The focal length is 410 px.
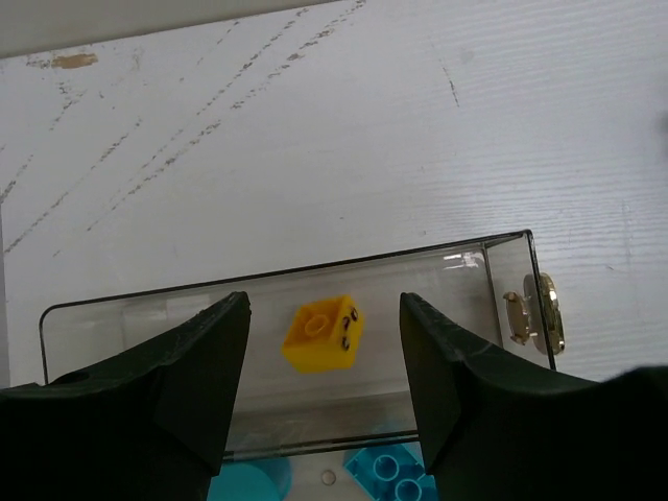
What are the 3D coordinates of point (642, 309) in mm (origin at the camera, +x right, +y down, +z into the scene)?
(167, 29, 221)

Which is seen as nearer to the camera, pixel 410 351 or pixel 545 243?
pixel 410 351

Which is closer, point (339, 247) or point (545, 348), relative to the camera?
point (545, 348)

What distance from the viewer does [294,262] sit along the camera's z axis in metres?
0.241

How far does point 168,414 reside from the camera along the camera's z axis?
0.082 metres

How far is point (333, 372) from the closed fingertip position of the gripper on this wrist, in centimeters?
10.0

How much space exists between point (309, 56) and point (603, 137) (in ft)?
0.580

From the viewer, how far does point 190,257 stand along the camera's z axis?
0.812 feet

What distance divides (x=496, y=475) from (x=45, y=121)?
1.039 feet

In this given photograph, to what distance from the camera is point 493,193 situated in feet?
0.762

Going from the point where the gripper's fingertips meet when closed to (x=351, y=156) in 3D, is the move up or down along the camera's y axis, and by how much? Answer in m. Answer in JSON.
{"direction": "up", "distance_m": 0.075}

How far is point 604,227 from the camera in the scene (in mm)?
225

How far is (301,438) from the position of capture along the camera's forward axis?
18.9 centimetres

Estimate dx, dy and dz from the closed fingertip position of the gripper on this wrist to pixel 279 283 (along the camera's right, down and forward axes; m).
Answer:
(-0.028, 0.000, 0.092)

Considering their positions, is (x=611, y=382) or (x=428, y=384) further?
(x=428, y=384)

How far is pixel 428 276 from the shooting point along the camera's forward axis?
233 mm

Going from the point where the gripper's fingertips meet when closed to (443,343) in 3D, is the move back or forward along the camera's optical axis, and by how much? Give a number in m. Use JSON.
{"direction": "back", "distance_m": 0.057}

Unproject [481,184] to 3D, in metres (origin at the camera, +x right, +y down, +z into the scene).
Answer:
(0.083, -0.041, 0.233)

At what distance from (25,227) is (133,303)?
0.090m

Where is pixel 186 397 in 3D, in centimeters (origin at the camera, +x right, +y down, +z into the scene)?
(-3.4, 3.2, 9.1)

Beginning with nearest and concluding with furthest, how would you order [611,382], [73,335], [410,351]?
[611,382], [410,351], [73,335]

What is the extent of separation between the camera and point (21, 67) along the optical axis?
266mm

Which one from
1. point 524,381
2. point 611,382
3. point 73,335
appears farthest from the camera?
point 73,335

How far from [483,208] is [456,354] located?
0.164 metres

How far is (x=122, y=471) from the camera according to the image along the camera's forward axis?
2.60 inches

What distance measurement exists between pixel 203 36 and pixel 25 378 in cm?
24.3

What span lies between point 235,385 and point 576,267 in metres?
0.194
